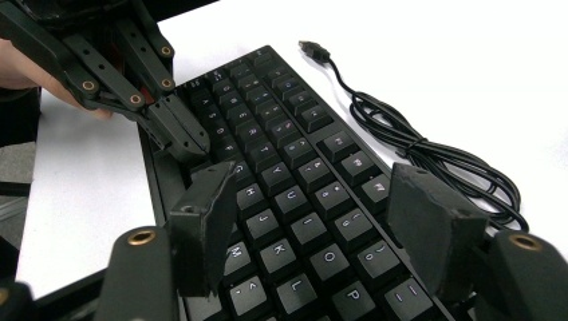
viewer distance to point column 545, row 19	24 cm
viewer distance to the keyboard seen at column 295, row 166	17 cm
viewer distance to the loose USB plug seen at column 312, row 47	26 cm
viewer distance to point column 306, row 117	19 cm
